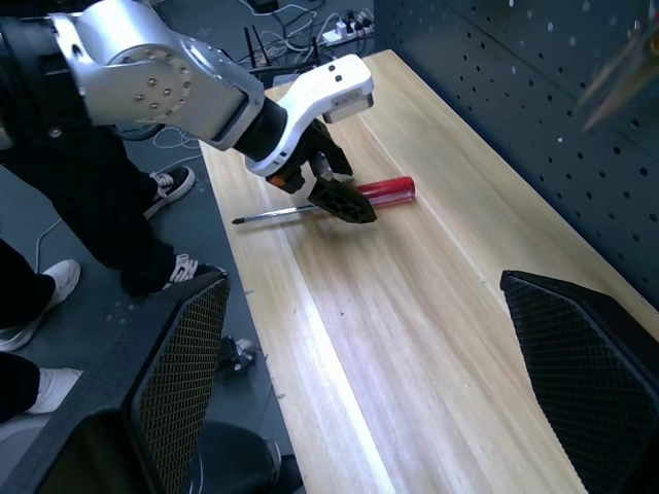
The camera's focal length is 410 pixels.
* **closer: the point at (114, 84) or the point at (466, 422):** the point at (114, 84)
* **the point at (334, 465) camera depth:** 273 mm
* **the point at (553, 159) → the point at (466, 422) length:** 233 mm
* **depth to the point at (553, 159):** 351 mm
